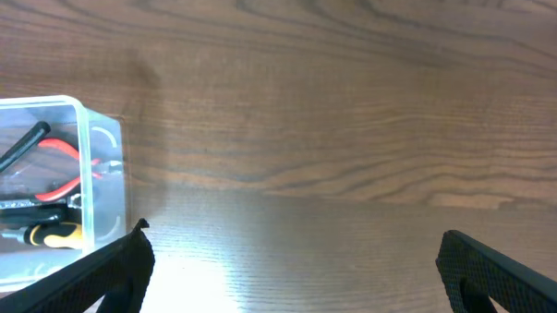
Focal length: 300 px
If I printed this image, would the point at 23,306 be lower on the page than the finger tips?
Yes.
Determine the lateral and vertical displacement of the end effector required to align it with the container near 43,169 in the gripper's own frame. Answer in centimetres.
To center the container near 43,169 on the tool axis, the gripper moves 32.7 centimetres to the left and 11.8 centimetres down.
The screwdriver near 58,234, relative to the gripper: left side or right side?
left
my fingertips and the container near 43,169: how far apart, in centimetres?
About 43.8 centimetres from the container near 43,169.
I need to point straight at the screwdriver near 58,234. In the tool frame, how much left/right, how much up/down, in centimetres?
You'd move 27.8 centimetres to the left and 17.1 centimetres down.
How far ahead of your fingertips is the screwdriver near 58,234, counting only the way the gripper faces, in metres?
Roughly 0.201 metres.
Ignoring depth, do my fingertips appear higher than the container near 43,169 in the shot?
No.
